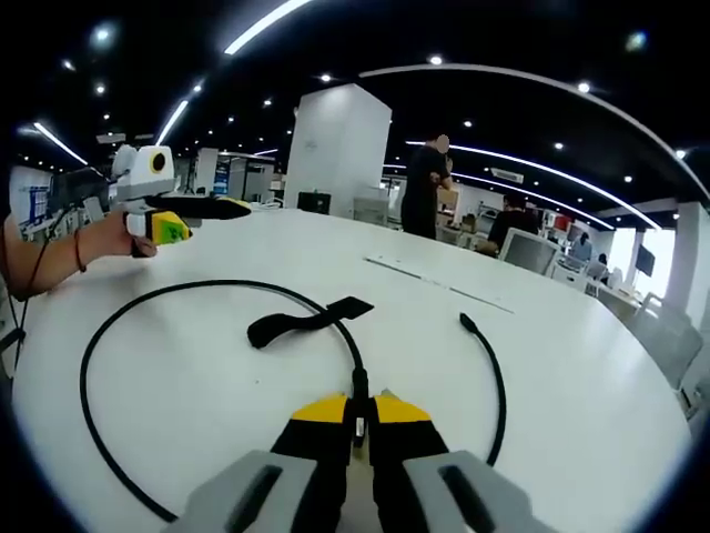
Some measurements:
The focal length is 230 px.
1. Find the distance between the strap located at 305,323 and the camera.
Approximately 18.9 cm
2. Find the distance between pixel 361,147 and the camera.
Approximately 270.1 cm
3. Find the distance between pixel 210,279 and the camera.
Approximately 25.4 cm
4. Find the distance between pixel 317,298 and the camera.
Approximately 25.8 cm
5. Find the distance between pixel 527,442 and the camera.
Approximately 9.4 cm
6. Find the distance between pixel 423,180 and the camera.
Approximately 169.9 cm
